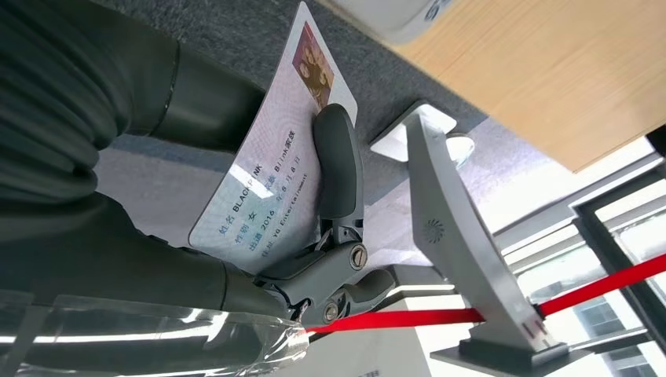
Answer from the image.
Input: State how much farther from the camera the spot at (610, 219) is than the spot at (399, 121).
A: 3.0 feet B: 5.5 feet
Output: B
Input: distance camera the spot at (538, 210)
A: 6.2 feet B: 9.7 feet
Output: B
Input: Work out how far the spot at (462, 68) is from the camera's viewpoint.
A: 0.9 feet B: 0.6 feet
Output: A
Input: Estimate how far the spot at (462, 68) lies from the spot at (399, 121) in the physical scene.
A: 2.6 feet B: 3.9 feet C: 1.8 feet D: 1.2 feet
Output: B
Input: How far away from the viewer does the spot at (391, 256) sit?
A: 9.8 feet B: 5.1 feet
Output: A
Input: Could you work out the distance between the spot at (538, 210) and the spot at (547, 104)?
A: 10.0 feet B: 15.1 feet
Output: A
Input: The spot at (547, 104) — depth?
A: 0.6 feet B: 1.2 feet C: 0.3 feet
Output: B
